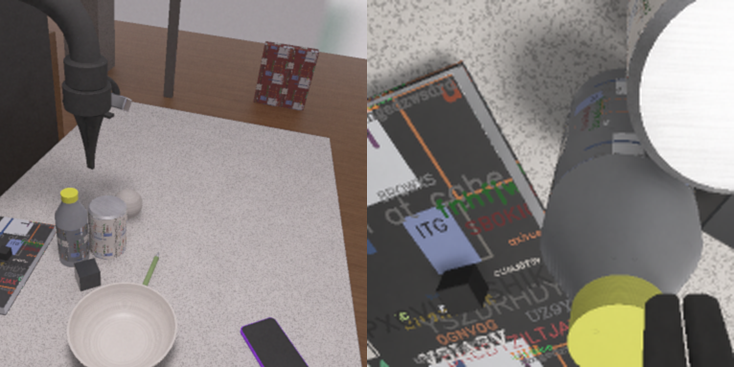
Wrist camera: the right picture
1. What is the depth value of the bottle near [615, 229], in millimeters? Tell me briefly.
Measured from the camera, the bottle near [615, 229] is 179 mm away.
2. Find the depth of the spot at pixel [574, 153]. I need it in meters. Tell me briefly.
The distance between the lens and the spot at pixel [574, 153] is 0.219 m.
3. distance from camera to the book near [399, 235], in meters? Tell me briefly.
The book near [399, 235] sits 0.325 m from the camera.
